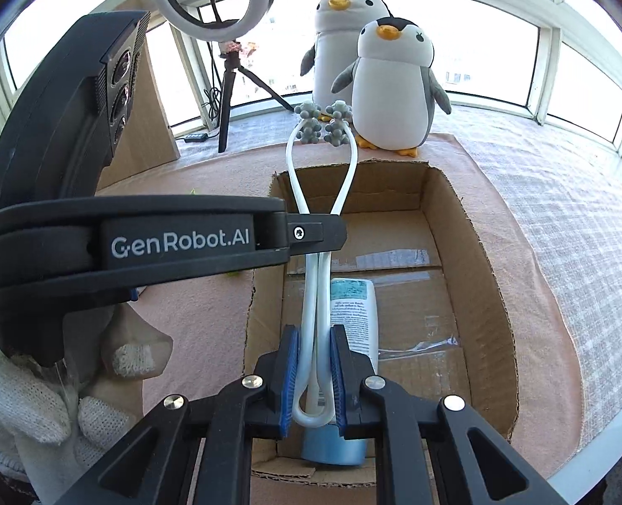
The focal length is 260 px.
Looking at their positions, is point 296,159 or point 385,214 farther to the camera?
point 296,159

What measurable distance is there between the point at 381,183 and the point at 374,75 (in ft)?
0.54

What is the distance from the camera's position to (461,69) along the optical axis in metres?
0.45

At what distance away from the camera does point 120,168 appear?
46.1cm

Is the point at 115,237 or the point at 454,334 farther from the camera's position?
the point at 454,334

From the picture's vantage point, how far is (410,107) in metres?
0.29

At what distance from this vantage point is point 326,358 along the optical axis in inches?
4.19

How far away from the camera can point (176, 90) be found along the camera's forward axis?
0.47 metres

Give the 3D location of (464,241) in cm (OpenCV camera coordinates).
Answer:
(13.0, -1.1, 19.2)

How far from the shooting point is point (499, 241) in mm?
242

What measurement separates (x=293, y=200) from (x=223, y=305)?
132 mm

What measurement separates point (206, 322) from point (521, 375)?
12.02 inches

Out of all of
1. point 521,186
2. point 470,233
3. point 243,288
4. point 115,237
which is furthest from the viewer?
point 521,186

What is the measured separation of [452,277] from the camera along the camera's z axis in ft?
0.69

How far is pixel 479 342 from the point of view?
0.519 ft

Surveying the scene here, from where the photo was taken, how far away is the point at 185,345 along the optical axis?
0.22 meters

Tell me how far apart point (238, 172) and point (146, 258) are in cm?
37.3

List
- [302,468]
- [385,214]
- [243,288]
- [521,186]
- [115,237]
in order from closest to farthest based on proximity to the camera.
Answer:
1. [115,237]
2. [302,468]
3. [243,288]
4. [385,214]
5. [521,186]

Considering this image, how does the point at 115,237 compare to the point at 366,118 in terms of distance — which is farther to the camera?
the point at 366,118

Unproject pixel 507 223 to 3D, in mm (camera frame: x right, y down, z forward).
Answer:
(246, -41, 255)

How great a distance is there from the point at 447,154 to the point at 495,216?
143 mm

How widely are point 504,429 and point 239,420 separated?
0.16 meters

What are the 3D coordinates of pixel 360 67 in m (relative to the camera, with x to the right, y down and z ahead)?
(0.066, -0.256, 0.286)
